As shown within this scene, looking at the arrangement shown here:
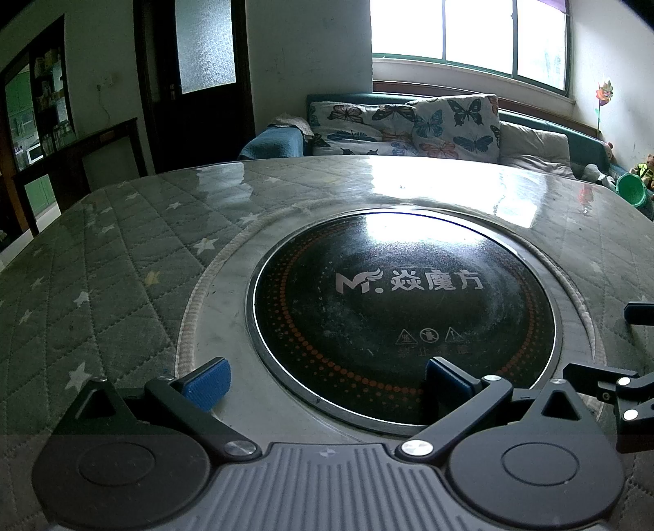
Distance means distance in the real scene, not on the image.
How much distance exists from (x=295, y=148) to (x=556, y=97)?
267.2cm

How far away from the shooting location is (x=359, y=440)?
136 mm

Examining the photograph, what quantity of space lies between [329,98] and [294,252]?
1816mm

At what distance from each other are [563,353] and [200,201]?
42.8cm

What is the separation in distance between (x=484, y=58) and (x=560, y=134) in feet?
3.718

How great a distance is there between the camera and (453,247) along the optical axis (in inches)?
10.35

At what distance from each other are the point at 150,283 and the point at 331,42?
1.974 meters

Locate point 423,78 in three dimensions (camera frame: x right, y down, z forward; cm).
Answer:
(76.5, -174.3, 200.7)

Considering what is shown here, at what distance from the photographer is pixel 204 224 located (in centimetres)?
32.1

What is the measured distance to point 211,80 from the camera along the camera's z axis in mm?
1879

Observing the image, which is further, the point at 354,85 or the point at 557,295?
the point at 354,85

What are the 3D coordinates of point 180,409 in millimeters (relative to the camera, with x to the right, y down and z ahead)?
(-44, 35, 76)

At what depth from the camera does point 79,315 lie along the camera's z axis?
0.675 feet

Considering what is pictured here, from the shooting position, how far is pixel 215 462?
5.9 centimetres

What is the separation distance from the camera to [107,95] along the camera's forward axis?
156.5cm

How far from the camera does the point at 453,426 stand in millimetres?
69

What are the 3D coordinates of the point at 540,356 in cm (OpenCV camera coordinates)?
(13.3, 4.3, 15.8)

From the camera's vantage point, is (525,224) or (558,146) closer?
(525,224)

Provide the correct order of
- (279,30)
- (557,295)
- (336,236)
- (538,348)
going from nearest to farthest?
(538,348), (557,295), (336,236), (279,30)

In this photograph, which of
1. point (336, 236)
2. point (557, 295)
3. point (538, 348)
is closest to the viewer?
point (538, 348)

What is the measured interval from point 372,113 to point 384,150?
254 millimetres

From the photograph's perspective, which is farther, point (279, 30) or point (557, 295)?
point (279, 30)

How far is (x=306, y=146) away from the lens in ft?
5.087
